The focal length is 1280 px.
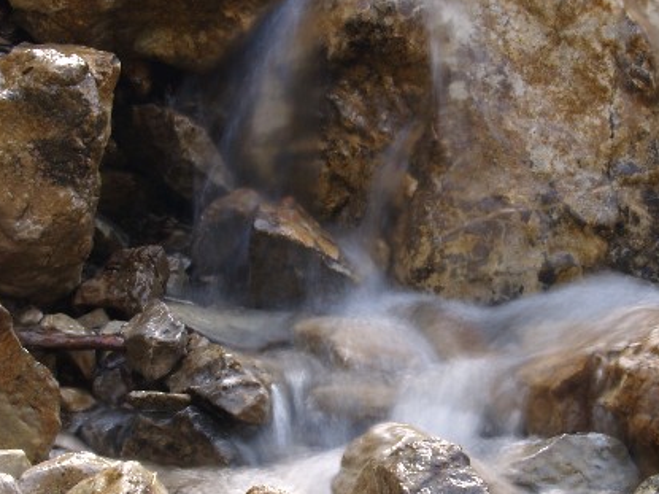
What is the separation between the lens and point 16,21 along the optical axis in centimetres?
647

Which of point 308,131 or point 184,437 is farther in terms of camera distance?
point 308,131

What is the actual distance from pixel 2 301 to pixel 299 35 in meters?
2.14

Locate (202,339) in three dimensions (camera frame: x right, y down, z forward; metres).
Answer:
(-0.56, 0.41, 5.66)

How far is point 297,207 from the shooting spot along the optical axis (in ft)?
22.1

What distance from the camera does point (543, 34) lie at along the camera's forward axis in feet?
23.0

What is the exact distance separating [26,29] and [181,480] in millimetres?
2618

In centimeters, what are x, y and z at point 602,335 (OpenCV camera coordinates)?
(121, 39, 561)

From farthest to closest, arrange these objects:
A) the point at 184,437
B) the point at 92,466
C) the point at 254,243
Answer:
the point at 254,243 > the point at 184,437 > the point at 92,466

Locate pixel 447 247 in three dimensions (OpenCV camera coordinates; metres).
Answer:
(0.60, 0.00, 6.57)

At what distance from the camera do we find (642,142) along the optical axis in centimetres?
676

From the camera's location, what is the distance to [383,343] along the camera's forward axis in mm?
5980

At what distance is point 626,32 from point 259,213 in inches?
89.4

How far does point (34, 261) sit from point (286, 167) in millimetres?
1705

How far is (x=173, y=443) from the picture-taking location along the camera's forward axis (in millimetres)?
5180

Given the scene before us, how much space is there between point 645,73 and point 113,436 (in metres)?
3.53

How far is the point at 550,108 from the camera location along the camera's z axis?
6855 mm

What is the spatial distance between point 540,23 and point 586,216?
3.89 feet

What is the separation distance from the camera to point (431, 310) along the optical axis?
6.39 meters

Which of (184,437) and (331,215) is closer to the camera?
(184,437)

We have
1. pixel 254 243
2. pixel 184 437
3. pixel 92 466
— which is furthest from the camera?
pixel 254 243

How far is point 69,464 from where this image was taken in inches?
146
